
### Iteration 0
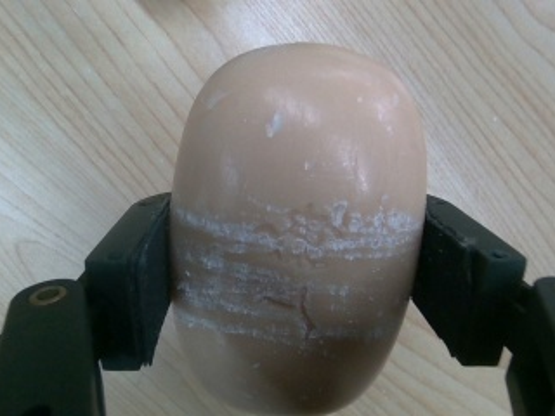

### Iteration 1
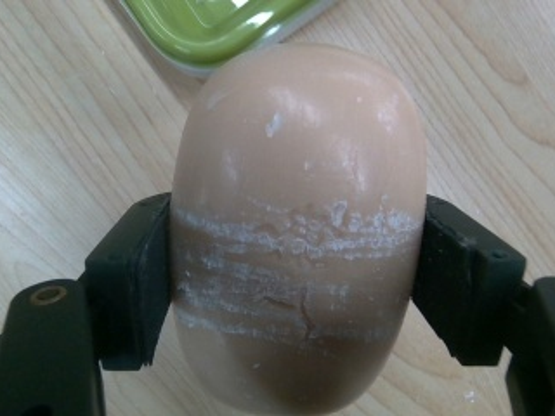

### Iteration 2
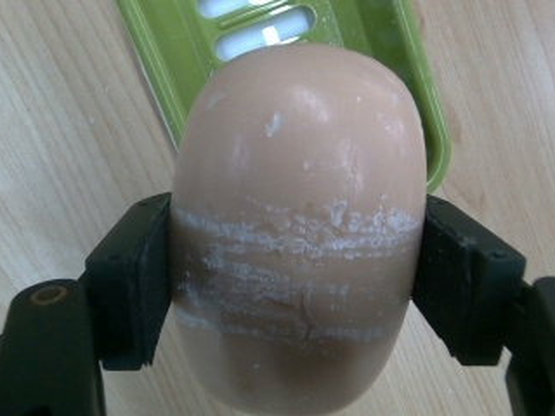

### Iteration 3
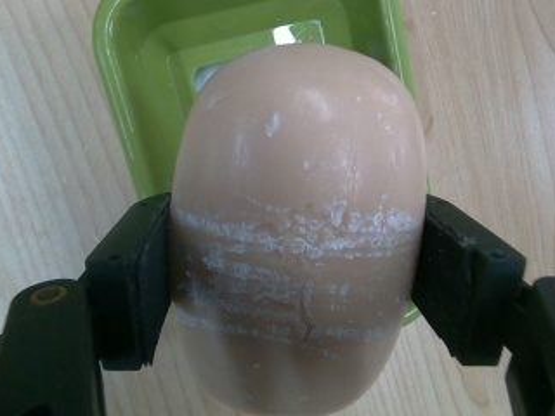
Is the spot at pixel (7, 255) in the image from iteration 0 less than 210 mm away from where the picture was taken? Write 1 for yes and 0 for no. 1
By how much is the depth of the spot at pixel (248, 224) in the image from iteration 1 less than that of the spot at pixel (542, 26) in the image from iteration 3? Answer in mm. 83 mm
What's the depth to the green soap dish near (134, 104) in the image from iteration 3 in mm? 113 mm
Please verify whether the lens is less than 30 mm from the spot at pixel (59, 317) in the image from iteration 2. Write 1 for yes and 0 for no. 0
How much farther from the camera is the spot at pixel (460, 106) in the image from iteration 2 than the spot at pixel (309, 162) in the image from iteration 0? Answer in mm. 102 mm
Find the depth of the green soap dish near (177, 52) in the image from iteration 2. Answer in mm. 144 mm
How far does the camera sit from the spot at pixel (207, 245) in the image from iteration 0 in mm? 79 mm
